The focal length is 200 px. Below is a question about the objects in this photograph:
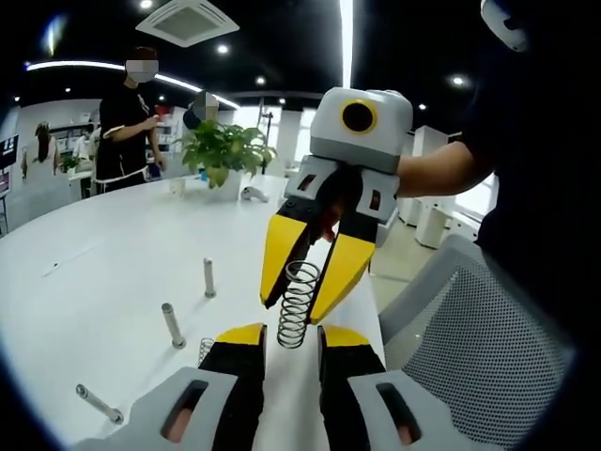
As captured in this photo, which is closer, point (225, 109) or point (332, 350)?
point (332, 350)

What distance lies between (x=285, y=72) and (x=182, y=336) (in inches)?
184.28

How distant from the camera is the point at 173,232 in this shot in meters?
0.41

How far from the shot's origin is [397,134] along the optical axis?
0.12 meters

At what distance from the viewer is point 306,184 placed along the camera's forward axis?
13.9 centimetres

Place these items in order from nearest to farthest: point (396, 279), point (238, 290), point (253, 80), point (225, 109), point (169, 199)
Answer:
point (238, 290) → point (169, 199) → point (396, 279) → point (253, 80) → point (225, 109)

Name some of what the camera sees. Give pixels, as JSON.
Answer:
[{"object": "spring", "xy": [298, 303]}]

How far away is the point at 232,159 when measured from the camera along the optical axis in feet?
2.23

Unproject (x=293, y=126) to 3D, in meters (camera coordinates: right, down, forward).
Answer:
(-0.109, -2.850, 4.812)

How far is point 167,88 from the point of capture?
10.565ft

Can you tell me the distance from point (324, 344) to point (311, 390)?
0.380 ft

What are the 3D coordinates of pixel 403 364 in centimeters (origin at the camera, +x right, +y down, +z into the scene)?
(14.0, 17.4, 19.2)

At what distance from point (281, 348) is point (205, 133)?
2.479 ft

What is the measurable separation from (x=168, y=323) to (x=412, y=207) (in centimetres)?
477.5

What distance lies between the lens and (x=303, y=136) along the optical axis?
4.85 meters

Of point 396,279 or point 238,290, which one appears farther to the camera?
point 396,279

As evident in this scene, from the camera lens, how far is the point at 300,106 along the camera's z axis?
459.0 cm

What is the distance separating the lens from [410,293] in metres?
0.24
